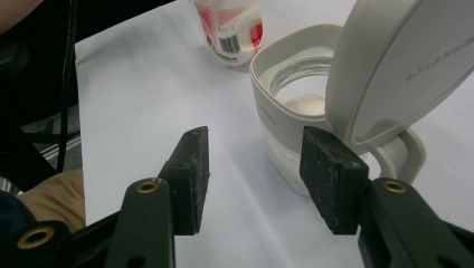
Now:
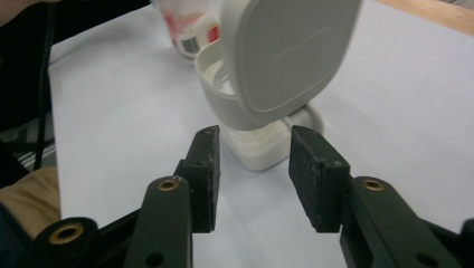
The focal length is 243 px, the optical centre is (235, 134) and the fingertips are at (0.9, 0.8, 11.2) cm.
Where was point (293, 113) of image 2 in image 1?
[386, 142]
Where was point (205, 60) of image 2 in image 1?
[262, 62]
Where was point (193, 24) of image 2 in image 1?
[235, 20]
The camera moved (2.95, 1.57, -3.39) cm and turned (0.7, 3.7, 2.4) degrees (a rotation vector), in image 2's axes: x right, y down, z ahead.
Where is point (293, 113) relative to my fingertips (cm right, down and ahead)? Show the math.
Same point in image 1: (386, 142)
Lens distortion: small
Corrected for the turn = (386, 142) rotated by (-0.7, -3.7, -2.4) degrees = (365, 139)
Parallax in x = 365 - 293 = 72 px
Pixels from centre = 365 - 235 = 130 px
Depth = (focal length * move right - pixels from centre * move ahead) / parallax = (243 * 2.95 - 130 * (-3.39)) / 72 = (716.85 - (-440.7)) / 72 = 1157.55 / 72 = 16.1 cm
Right of the camera = (x - centre x) * depth / focal length = (293 - 235) * 16.1 / 243 = 3.8 cm
Down from the camera = (y - centre y) * depth / focal length = (113 - 134) * 16.1 / 243 = -1.4 cm
From the fingertips = (right, down, depth) - fingertips = (3.8, -1.4, 16.1) - (0.9, 0.8, 11.2) = (2.9, -2.2, 4.9) cm
Would the fingertips close on that exact spot? no
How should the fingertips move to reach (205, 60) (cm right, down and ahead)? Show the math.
Same point in image 1: (262, 62)
Lens distortion: small
Corrected for the turn = (262, 62) rotated by (-0.7, -3.7, -2.4) degrees = (243, 65)
Parallax in x = 243 - 205 = 38 px
Pixels from centre = 243 - 235 = 8 px
Depth = (focal length * move right - pixels from centre * move ahead) / parallax = (243 * 2.95 - 8 * (-3.39)) / 38 = (716.85 - (-27.12)) / 38 = 743.97 / 38 = 19.6 cm
Right of the camera = (x - centre x) * depth / focal length = (205 - 235) * 19.6 / 243 = -2.4 cm
Down from the camera = (y - centre y) * depth / focal length = (60 - 134) * 19.6 / 243 = -6.0 cm
From the fingertips = (right, down, depth) - fingertips = (-2.4, -6.0, 19.6) - (0.9, 0.8, 11.2) = (-3.3, -6.8, 8.4) cm
Would the fingertips close on that exact spot? no
